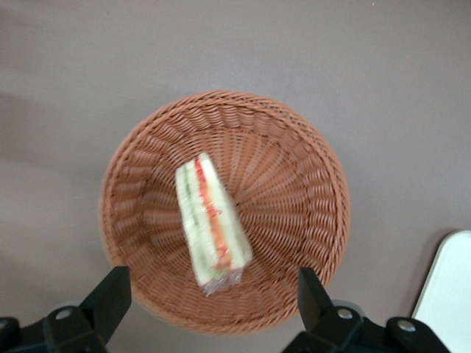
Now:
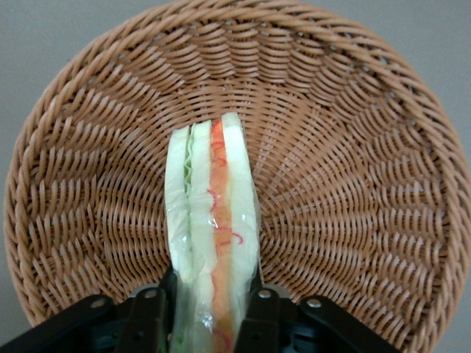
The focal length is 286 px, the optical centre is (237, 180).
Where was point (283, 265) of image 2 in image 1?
[257, 229]
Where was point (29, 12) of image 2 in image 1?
[89, 110]
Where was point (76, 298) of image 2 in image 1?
[141, 269]
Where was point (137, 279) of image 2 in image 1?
[172, 253]
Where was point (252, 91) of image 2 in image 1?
[221, 134]
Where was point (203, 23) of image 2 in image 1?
[189, 109]
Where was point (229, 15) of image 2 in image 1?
[202, 104]
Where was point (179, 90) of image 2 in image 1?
[181, 140]
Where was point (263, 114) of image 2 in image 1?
[229, 146]
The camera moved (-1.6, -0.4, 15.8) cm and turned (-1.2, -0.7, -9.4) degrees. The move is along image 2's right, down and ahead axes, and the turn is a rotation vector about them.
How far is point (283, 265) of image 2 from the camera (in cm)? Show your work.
Same point in image 1: (257, 229)
Lens distortion: small
Without the rotation = (257, 229) rotated by (1.2, 0.7, 9.4) degrees = (253, 226)
Shift in y = 226 - 265 = -39 px
Pixels from centre = 226 - 180 = 46 px
Depth = (focal length * move down - pixels from centre * move ahead) / shift = (286 * (-0.4) - 46 * 15.8) / (-39) = (-114.4 - 726.8) / (-39) = -841.2 / (-39) = 21.6 cm
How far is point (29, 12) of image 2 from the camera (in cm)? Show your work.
Same point in image 1: (89, 110)
Lens distortion: small
Without the rotation = (89, 110) rotated by (1.2, 0.7, 9.4) degrees = (106, 81)
Shift in x = 106 - 29 = 77 px
Pixels from centre = 106 - 237 = -131 px
Depth = (focal length * move right - pixels from centre * move ahead) / shift = (286 * (-1.6) - (-131) * 15.8) / 77 = (-457.6 - (-2069.8)) / 77 = 1612.2 / 77 = 20.9 cm
